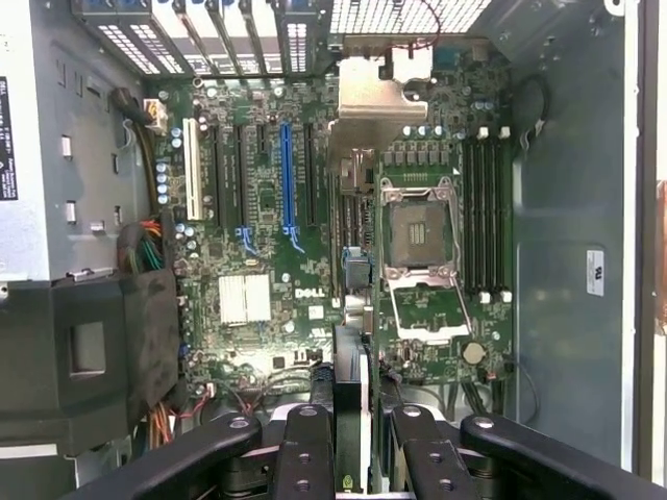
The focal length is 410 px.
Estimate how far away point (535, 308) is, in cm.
35.1
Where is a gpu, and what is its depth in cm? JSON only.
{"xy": [353, 358], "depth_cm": 14.1}
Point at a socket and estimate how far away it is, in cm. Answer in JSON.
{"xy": [418, 234], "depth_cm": 37.4}
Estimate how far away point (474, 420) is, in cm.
10.0
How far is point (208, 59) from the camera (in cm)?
32.2
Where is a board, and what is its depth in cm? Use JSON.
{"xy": [262, 301], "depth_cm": 36.5}
